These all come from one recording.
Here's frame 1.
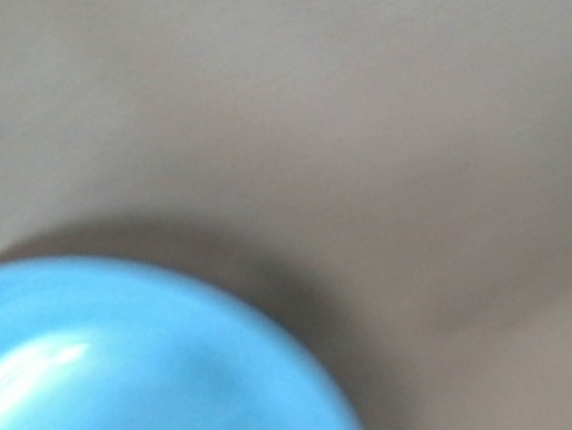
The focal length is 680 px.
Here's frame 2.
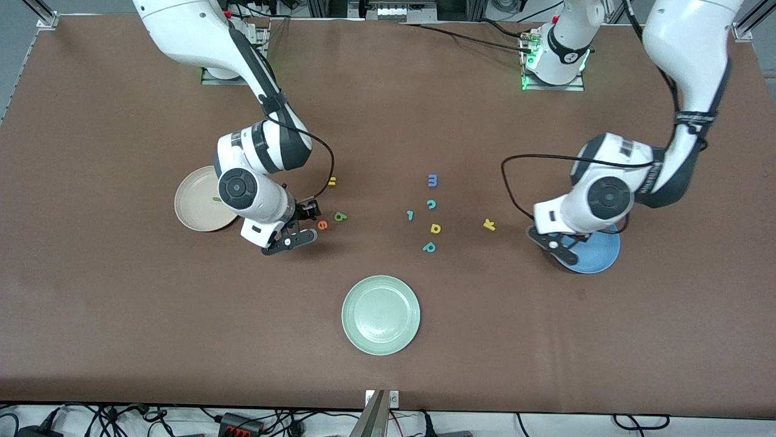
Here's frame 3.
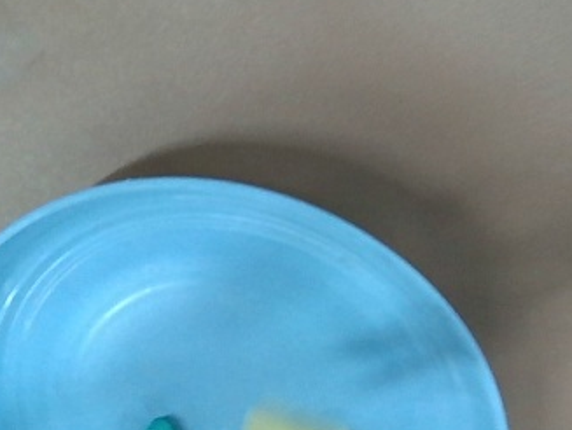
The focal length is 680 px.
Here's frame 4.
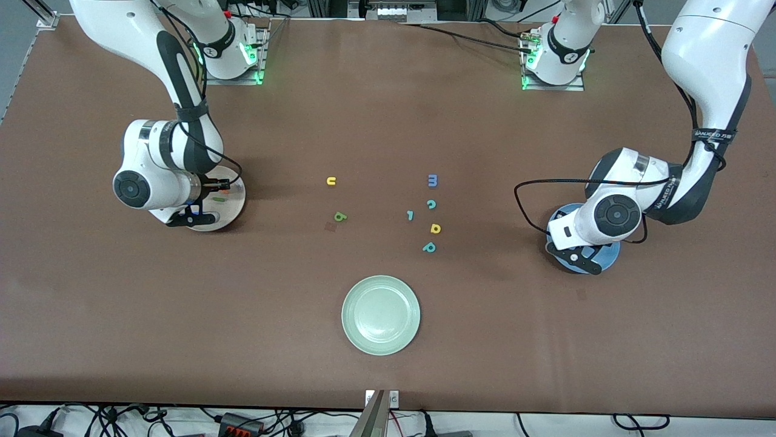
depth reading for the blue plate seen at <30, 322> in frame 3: 0.230 metres
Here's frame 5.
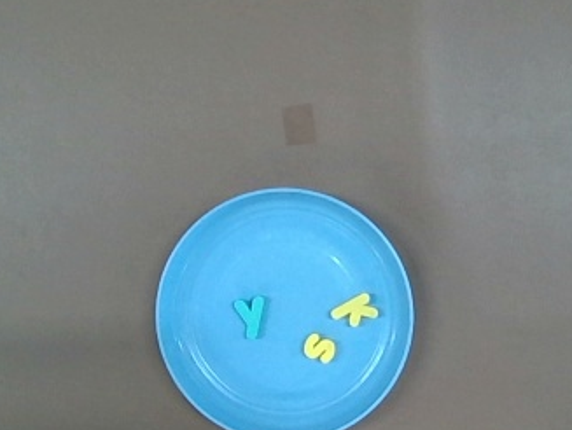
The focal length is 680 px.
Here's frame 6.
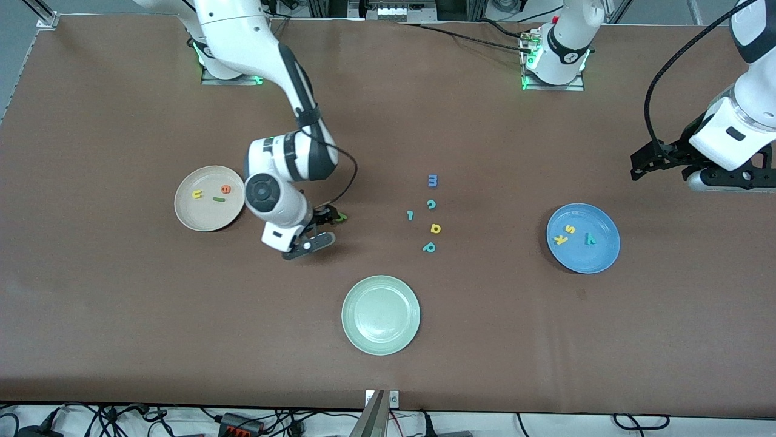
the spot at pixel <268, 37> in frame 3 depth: 0.198 metres
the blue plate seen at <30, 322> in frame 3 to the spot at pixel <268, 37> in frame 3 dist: 0.122 metres
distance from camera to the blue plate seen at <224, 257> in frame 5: 0.532 metres
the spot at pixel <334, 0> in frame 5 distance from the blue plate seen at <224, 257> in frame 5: 0.213 metres
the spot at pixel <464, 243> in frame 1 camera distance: 0.227 metres
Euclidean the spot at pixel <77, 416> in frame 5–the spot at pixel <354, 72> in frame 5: 0.353 metres
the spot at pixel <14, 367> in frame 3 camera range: 0.236 metres
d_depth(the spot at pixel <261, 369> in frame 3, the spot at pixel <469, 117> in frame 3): 0.031 metres
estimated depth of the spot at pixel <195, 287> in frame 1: 0.213 metres
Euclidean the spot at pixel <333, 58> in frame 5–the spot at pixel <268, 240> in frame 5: 0.148 metres
